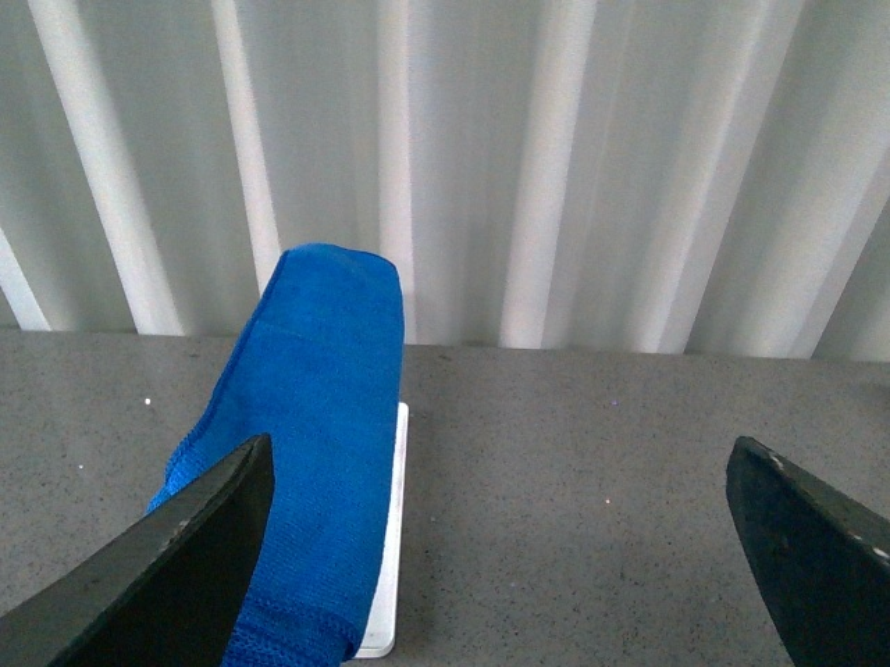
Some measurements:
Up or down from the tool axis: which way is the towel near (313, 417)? down
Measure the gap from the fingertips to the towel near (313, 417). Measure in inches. 9.2
